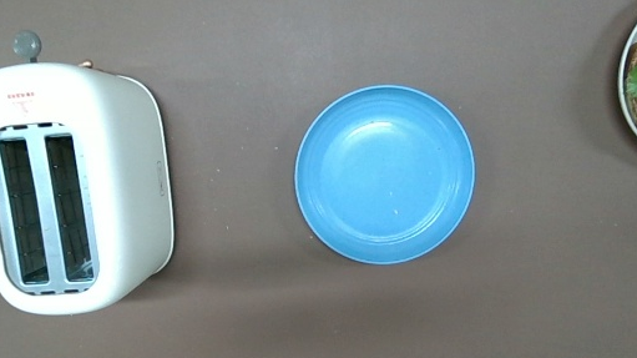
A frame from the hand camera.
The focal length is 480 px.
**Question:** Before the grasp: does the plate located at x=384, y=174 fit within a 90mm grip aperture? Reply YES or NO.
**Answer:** NO

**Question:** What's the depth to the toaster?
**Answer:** about 424mm

